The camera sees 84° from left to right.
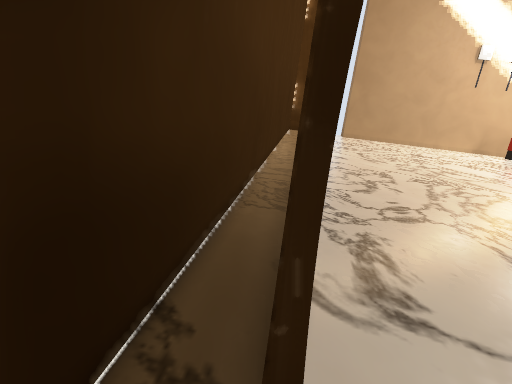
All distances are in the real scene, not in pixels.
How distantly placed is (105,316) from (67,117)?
0.180m

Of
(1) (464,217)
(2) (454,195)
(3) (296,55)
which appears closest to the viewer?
(1) (464,217)

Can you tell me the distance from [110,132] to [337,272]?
1.372ft

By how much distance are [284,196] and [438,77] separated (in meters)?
4.328

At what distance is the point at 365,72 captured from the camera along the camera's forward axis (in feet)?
13.662

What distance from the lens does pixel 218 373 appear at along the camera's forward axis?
284mm

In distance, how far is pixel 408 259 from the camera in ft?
1.899

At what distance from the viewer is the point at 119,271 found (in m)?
0.273

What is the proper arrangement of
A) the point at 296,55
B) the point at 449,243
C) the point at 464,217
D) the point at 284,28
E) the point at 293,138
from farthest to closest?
the point at 296,55
the point at 293,138
the point at 284,28
the point at 464,217
the point at 449,243

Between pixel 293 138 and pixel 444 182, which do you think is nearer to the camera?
pixel 444 182

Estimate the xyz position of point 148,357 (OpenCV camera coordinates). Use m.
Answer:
(-0.110, 0.170, 0.292)

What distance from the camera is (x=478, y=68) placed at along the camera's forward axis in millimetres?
3945

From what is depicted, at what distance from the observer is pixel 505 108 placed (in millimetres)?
4020

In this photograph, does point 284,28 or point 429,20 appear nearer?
point 284,28

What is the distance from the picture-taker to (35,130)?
0.163 meters

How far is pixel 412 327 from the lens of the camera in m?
0.383

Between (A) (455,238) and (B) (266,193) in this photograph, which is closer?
(A) (455,238)

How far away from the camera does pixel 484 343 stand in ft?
1.211

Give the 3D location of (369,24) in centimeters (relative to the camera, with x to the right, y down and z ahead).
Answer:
(159.3, -235.2, 400.1)

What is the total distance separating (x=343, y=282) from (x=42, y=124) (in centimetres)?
44.6

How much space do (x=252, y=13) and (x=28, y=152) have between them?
665mm

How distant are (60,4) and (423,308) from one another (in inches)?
20.87

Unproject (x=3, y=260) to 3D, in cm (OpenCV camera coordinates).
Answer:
(-13.8, 3.7, 15.6)
